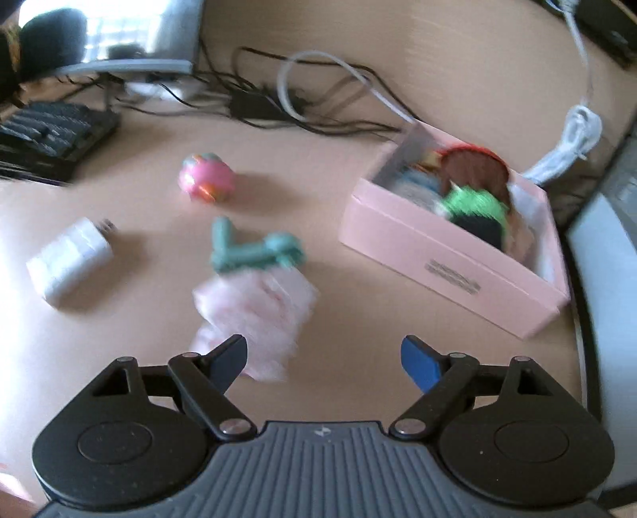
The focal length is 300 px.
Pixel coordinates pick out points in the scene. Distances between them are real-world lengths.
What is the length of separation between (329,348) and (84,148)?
381 millimetres

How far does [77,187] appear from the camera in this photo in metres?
0.25

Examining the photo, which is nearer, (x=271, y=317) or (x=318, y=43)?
(x=271, y=317)

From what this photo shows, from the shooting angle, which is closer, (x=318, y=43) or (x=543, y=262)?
(x=543, y=262)

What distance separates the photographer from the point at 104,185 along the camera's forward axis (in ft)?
0.85

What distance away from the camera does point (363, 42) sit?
31.3 centimetres

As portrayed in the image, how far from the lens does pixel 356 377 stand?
0.19 m

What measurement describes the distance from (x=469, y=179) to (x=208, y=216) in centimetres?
23.3

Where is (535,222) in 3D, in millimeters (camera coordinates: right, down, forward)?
(250, -60, 284)

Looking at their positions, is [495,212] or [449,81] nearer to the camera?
[495,212]

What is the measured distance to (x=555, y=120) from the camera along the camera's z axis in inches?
10.74

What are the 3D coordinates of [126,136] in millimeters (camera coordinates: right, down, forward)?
(-284, -196, 325)

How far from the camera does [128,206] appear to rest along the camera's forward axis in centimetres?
24.7

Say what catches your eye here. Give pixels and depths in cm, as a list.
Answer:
- desk (378, 379): 19.2 cm
- crumpled pink wrapper (255, 315): 16.9 cm
- open pink box (446, 259): 22.0 cm
- white adapter (70, 261): 17.6 cm

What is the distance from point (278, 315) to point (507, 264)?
17.2 centimetres

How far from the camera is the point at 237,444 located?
5.1 cm

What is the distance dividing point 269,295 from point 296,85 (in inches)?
14.80

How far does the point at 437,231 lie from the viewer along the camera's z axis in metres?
0.21
